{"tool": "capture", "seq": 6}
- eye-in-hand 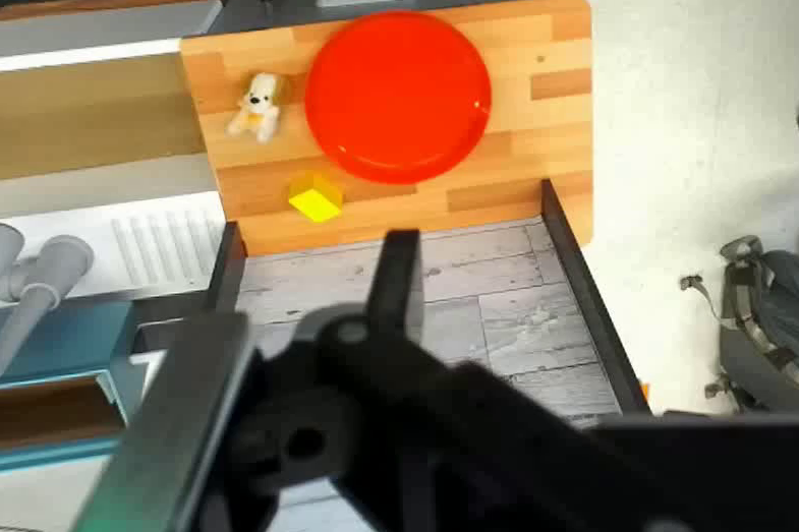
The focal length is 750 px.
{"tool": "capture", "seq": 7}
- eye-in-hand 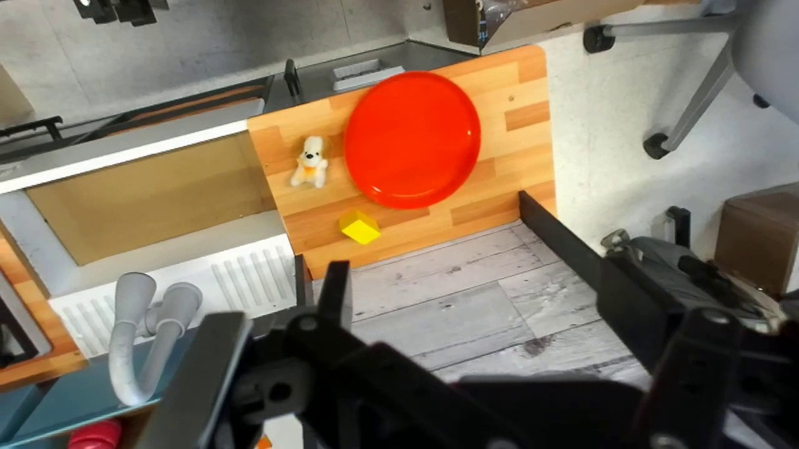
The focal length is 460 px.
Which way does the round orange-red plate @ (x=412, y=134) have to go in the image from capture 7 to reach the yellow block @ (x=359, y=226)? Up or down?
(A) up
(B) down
(B) down
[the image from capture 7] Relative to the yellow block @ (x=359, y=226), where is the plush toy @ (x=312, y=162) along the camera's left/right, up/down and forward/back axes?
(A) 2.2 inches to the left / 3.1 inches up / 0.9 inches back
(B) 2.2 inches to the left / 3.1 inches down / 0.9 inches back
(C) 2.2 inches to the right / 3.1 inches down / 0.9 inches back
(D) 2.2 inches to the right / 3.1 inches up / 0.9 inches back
(A) 2.2 inches to the left / 3.1 inches up / 0.9 inches back
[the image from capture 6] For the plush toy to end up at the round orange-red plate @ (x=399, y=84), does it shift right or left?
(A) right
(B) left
(A) right
